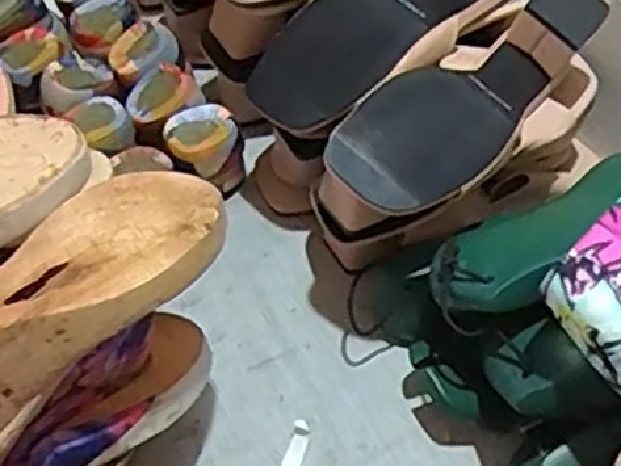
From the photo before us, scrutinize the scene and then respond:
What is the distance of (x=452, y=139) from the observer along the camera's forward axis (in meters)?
0.55

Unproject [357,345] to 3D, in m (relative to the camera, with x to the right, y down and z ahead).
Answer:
(0.034, 0.084, 0.644)

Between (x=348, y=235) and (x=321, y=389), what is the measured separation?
117 millimetres

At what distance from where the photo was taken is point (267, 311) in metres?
0.66

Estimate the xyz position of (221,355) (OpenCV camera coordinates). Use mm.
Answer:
(-67, 90, 631)

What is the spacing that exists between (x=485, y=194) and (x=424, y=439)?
19.0 cm

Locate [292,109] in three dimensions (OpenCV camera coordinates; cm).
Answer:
(-1.5, -9.2, 64.3)

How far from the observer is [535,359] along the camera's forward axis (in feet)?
1.73

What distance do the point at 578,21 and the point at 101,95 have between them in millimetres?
371

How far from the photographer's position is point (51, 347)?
1.359 feet

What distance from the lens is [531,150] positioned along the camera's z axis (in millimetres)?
609

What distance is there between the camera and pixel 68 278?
42.1 cm

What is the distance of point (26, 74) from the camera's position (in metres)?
0.71

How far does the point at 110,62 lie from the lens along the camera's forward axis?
0.72 metres

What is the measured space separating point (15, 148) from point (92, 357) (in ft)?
0.39

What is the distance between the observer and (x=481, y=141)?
1.821 feet

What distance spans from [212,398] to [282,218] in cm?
16.4
